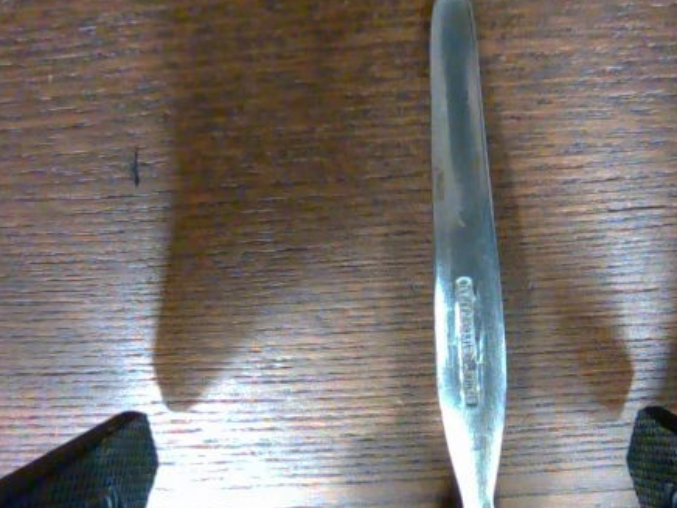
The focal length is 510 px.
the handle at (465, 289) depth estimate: 82mm.
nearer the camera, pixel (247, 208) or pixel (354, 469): Pixel (247, 208).
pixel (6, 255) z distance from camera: 94mm.
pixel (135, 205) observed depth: 87mm.
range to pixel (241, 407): 105mm.
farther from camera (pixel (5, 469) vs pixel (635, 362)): Pixel (5, 469).
